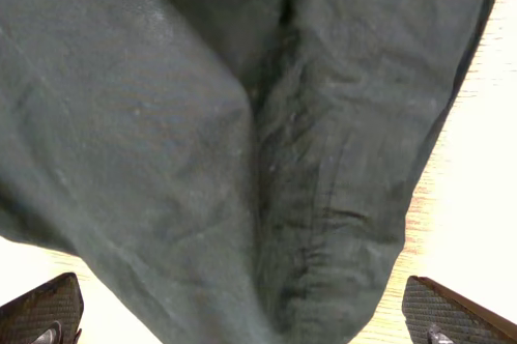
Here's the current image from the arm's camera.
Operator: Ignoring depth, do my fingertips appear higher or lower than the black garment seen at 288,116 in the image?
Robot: lower
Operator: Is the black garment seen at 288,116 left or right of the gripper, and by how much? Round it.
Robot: 2 cm to the right
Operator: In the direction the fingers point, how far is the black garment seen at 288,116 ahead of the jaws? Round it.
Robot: 11 cm
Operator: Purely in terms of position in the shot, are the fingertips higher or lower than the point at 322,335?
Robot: higher
